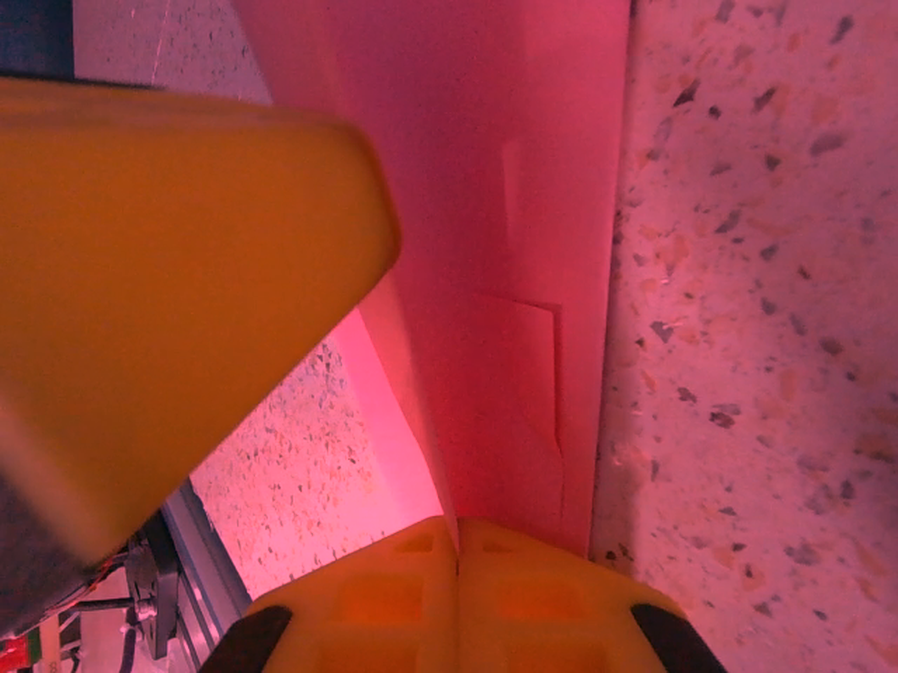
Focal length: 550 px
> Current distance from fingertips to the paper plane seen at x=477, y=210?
Around 56 millimeters
